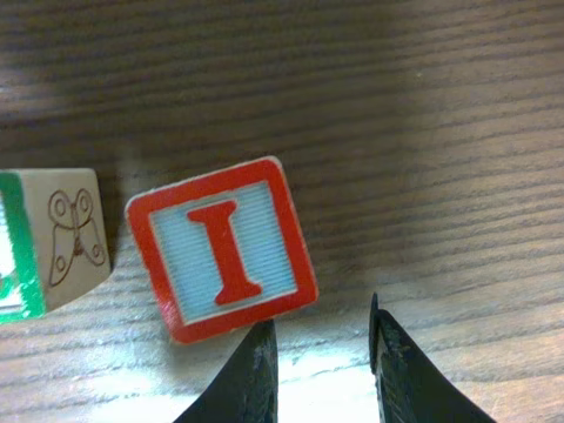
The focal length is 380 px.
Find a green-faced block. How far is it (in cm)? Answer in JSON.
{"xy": [26, 252], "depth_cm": 6.8}
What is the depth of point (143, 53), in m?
0.095
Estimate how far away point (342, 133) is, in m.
0.104
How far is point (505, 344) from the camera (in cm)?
11.6
